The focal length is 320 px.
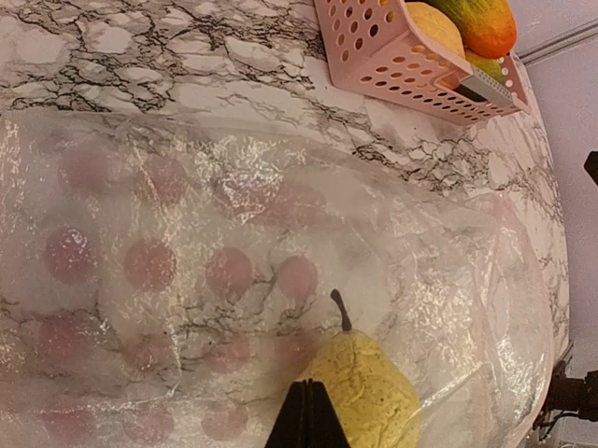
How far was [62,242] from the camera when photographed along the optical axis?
116mm

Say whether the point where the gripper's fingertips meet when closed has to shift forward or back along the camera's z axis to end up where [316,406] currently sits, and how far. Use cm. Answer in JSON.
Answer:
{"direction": "back", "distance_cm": 1.8}

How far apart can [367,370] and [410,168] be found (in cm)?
17.2

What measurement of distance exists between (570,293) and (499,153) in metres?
0.463

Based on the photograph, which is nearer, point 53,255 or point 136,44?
point 53,255

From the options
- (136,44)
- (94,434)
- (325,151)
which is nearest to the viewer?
(94,434)

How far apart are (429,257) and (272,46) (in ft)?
0.658

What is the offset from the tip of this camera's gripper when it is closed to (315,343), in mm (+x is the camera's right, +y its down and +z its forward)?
(5, 13, 85)

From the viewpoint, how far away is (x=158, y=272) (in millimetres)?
139

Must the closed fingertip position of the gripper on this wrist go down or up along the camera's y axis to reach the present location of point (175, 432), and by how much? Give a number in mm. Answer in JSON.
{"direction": "down", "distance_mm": 49}

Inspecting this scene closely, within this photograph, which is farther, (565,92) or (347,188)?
(565,92)

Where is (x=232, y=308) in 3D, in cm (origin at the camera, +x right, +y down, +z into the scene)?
(-3.7, 4.0, 15.6)

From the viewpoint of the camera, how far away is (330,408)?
74 mm

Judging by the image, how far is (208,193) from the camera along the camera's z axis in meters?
0.158

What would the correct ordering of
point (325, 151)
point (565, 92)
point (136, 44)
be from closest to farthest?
point (136, 44) → point (325, 151) → point (565, 92)

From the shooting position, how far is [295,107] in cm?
19.4

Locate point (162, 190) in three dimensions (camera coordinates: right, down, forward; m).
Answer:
(-0.071, -0.020, 0.145)

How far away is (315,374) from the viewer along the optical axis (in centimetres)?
13.9

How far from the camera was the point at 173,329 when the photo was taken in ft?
0.454

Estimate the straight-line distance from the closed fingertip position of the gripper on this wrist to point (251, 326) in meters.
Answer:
0.073

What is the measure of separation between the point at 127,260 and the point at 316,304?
4.22 inches

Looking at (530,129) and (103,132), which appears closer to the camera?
(103,132)

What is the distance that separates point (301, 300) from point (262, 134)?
9.9 centimetres

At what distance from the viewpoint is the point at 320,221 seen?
0.192 m

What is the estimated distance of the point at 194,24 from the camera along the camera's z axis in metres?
0.163

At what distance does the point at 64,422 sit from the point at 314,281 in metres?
0.158

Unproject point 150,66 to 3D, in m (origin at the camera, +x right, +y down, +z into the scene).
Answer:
(-0.087, -0.092, 0.147)
